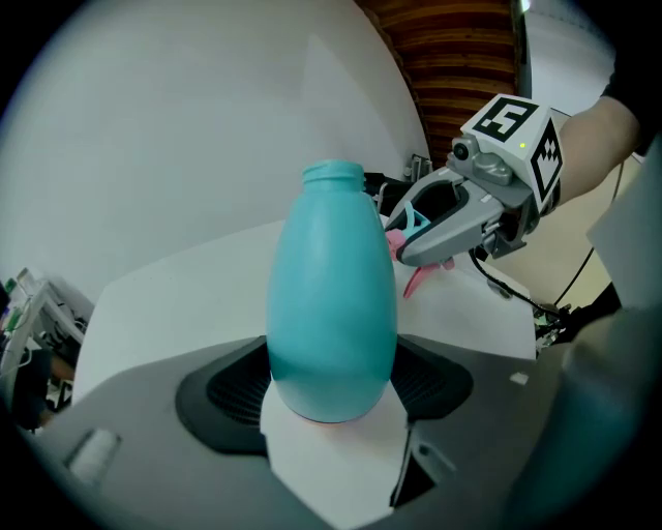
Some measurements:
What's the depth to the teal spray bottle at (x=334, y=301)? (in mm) roughly 54 millimetres
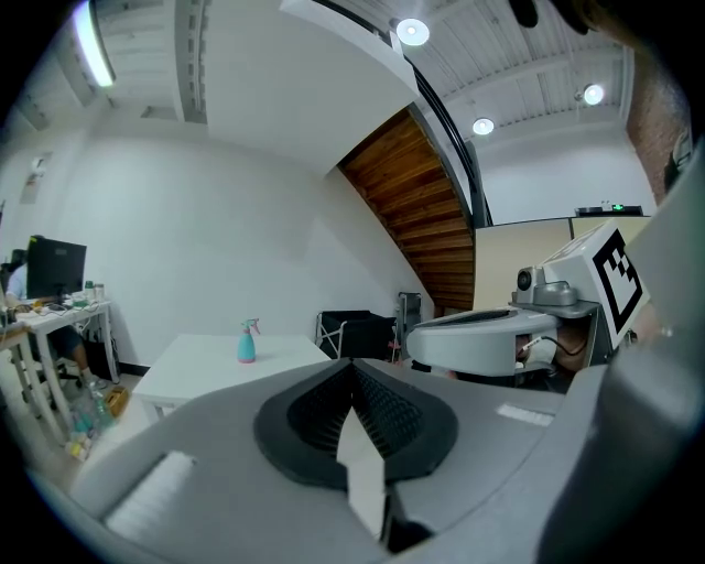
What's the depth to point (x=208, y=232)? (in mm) roughly 1238 millimetres
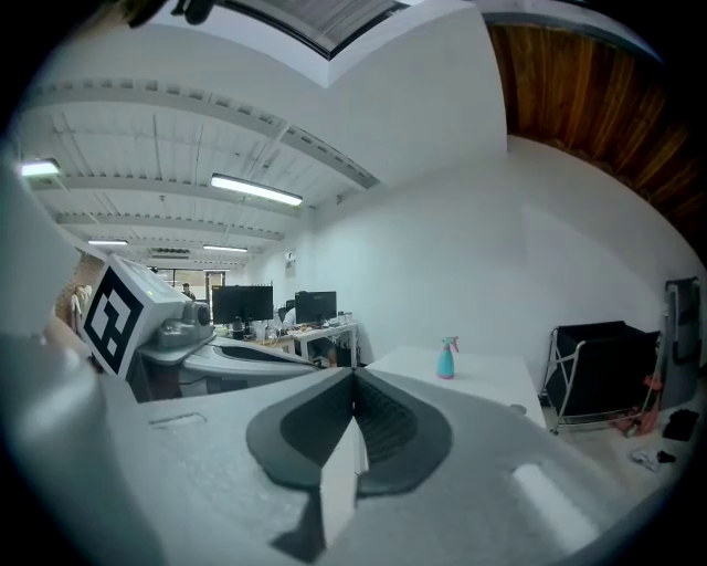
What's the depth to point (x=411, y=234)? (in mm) roughly 1842 millimetres
